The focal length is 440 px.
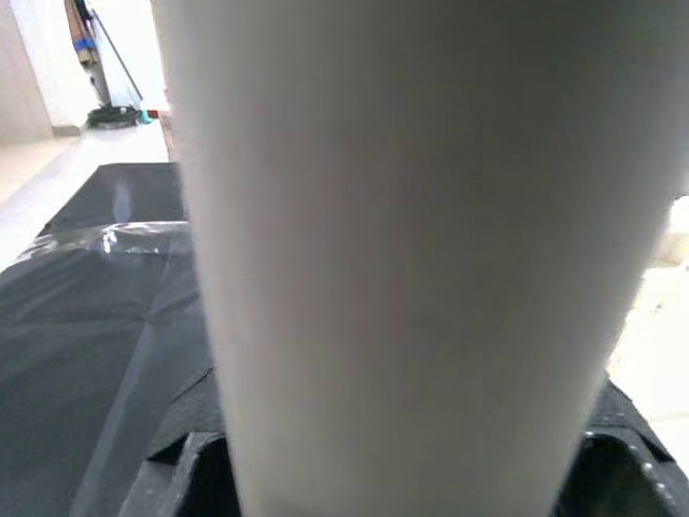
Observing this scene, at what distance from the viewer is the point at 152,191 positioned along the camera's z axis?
551 mm

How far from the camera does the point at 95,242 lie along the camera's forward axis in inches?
17.34

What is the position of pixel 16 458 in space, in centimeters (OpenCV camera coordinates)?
(-19.0, 12.1, 24.6)

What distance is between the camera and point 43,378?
0.294 meters

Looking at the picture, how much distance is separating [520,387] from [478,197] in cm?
2.4

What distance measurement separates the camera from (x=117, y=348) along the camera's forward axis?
0.320 metres

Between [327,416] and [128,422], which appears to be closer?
[327,416]

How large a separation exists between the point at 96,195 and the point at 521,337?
0.600m

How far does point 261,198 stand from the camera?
44 millimetres

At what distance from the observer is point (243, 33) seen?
0.124ft

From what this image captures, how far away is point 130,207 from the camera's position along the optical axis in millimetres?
510

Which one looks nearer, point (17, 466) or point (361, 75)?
point (361, 75)

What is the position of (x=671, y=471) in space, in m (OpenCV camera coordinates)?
(0.043, 0.030, 0.057)

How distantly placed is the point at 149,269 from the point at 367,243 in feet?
1.339

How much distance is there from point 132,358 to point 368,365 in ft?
1.032

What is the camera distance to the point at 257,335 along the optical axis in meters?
0.052

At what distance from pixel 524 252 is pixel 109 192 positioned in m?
0.604

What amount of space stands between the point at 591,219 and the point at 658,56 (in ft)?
0.047

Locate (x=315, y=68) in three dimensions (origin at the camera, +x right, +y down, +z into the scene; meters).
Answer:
(-0.003, -0.016, 0.038)

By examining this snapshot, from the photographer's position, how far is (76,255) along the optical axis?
1.378 feet

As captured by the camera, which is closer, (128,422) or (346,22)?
(346,22)
